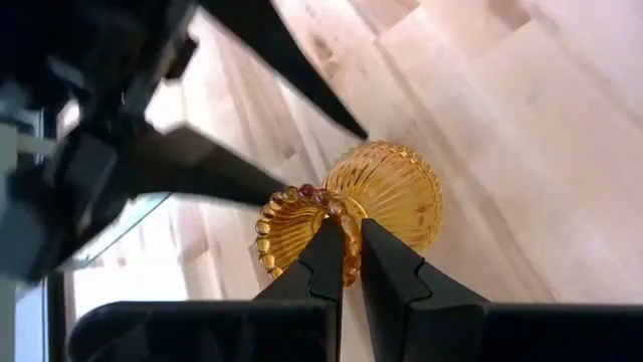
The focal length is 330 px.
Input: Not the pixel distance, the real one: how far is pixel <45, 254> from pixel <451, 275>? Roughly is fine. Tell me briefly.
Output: The estimated distance from pixel <451, 275> to pixel <45, 254> is 0.20 metres.
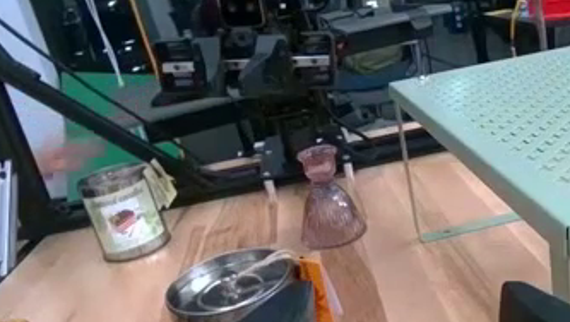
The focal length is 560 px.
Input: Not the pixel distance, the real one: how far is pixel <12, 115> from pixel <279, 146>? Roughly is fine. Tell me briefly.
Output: The estimated distance from pixel <279, 146> to pixel <12, 115> is 0.33 metres.
